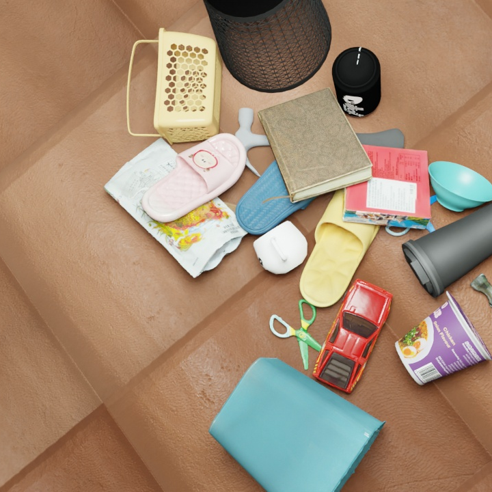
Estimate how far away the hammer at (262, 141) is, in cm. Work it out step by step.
Edges: (238, 123), (403, 145)
Real size parallel to the image plane ≈ 30.7 cm
Size in the image = √((403 − 238)² + (145 − 123)²) = 166 px
Focal length ≈ 630 px
Distance from the camera = focal length × real size / size in the image = 630 × 30.7 / 166 = 116.5 cm
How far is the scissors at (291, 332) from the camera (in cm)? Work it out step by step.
Edges: (268, 321), (309, 366)
Real size parallel to the image plane ≈ 10.8 cm
Size in the image = √((309 − 268)² + (366 − 321)²) = 61 px
Distance from the camera = focal length × real size / size in the image = 630 × 10.8 / 61 = 111.5 cm
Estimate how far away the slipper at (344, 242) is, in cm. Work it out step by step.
Edges: (344, 190), (316, 307)
Real size parallel to the image plane ≈ 21.0 cm
Size in the image = √((344 − 316)² + (307 − 190)²) = 120 px
Distance from the camera = focal length × real size / size in the image = 630 × 21.0 / 120 = 110.2 cm
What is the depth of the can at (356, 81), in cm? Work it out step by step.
Edges: (356, 47), (356, 117)
Real size parallel to the image plane ≈ 12.2 cm
Size in the image = 117 − 47 = 70 px
Distance from the camera = focal length × real size / size in the image = 630 × 12.2 / 70 = 109.8 cm
